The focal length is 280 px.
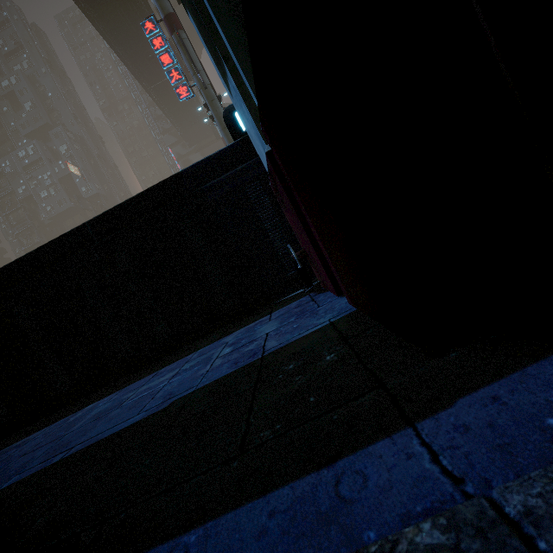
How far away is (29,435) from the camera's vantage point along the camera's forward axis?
2.90 m

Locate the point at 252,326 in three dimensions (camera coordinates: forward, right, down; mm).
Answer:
(2574, -221, 463)

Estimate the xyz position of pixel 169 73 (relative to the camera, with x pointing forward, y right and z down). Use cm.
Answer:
(1670, -645, -1224)

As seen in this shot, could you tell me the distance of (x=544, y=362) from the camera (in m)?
0.54

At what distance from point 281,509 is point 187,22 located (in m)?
80.9

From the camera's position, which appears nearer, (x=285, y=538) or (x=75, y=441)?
(x=285, y=538)

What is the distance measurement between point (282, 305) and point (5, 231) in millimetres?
82552

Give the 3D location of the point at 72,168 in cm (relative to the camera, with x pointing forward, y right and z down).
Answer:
(5591, -4132, -2193)

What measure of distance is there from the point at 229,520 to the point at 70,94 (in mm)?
89943

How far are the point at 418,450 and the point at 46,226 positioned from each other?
77.5m

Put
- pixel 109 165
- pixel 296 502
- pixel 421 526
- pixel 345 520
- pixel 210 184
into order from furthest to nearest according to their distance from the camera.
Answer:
pixel 109 165
pixel 210 184
pixel 296 502
pixel 345 520
pixel 421 526

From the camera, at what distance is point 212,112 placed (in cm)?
1634

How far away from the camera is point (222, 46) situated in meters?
1.86

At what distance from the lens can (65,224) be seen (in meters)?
59.7

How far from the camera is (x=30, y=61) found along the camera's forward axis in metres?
58.0

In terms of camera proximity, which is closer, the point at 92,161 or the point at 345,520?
the point at 345,520

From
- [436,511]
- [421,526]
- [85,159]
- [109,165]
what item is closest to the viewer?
[421,526]

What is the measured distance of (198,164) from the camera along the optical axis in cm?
346

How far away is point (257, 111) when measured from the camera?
1.88 meters

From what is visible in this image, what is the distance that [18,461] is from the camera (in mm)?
1968

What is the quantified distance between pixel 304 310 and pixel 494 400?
1.60 metres

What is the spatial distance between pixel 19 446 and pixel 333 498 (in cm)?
344

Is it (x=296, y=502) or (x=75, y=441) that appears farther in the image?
(x=75, y=441)
